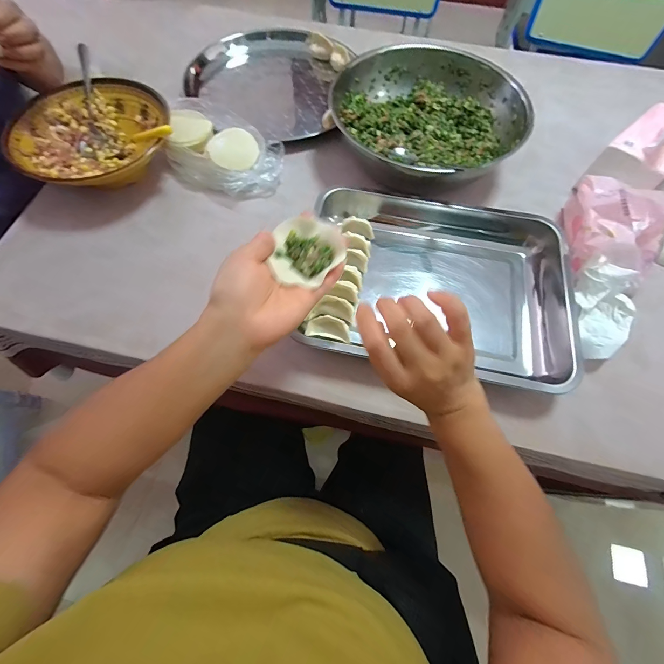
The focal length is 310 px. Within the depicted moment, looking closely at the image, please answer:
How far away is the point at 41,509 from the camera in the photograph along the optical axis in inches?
9.68

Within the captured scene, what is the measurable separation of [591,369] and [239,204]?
560 mm

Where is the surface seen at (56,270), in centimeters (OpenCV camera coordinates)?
(-39.7, -8.9, 45.2)

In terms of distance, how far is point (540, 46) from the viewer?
3.454 feet

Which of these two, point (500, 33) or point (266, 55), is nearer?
point (266, 55)

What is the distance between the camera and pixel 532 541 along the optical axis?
260 millimetres

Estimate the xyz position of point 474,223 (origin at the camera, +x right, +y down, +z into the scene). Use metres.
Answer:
(0.223, -0.169, 0.492)

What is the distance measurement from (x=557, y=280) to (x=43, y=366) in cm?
78.8

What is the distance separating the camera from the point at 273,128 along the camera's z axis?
574 millimetres

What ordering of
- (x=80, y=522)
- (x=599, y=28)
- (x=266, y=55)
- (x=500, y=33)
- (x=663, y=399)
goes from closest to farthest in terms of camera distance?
1. (x=80, y=522)
2. (x=663, y=399)
3. (x=266, y=55)
4. (x=599, y=28)
5. (x=500, y=33)

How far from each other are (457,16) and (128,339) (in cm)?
182.3

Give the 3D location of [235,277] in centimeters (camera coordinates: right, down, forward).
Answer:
(-7.8, -4.4, 25.6)

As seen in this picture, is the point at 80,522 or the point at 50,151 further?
the point at 50,151

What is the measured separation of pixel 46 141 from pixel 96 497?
1.738 ft

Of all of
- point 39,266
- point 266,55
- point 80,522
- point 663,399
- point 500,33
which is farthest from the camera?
point 500,33

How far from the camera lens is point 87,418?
9.78 inches

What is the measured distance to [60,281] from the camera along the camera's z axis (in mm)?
448

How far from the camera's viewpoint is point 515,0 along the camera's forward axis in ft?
4.001

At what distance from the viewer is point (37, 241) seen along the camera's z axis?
458 millimetres

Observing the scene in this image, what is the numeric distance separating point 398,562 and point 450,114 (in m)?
0.769

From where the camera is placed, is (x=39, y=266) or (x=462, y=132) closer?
(x=39, y=266)

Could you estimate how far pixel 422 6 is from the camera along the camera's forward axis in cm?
107.1

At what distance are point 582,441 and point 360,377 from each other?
0.272 meters
